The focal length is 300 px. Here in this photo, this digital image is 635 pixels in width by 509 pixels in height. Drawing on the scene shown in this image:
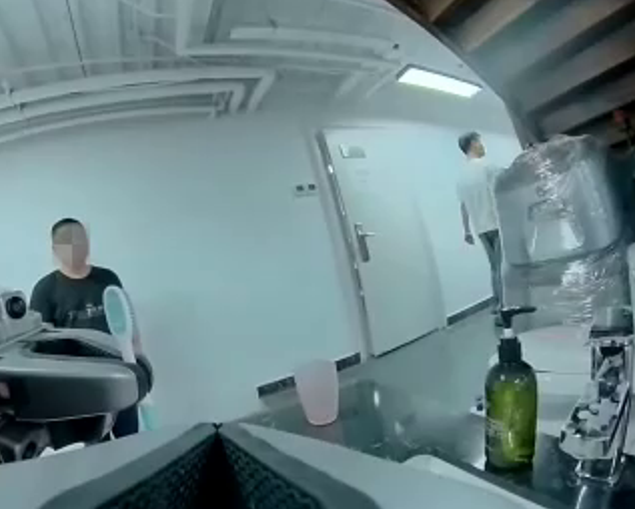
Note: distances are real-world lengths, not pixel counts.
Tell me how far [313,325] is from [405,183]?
5.585 ft

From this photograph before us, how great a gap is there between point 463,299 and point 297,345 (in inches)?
77.12

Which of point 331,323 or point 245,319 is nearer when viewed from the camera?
point 245,319

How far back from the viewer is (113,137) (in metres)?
1.824

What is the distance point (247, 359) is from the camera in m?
2.074

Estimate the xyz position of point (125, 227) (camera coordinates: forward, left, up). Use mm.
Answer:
(1783, 1294, 209)

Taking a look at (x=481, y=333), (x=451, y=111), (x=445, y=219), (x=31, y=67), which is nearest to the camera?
(x=31, y=67)

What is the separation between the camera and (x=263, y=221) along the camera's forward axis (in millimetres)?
2313

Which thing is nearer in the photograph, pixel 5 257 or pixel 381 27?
pixel 5 257

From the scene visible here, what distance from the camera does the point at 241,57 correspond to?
77.73 inches

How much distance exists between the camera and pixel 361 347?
2.561 metres

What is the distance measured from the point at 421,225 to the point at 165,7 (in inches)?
109.94

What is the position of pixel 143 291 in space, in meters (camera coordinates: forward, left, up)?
(1.781, 1.152, -0.244)

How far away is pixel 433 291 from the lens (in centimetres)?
302.4

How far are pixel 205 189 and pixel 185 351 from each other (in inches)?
47.47

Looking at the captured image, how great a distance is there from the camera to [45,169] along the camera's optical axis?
1.533 meters

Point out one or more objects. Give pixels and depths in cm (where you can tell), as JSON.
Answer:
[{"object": "pink cup", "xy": [319, 393], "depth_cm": 51.0}, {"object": "toothbrush", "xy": [117, 313]}]

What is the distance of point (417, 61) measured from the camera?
2778mm
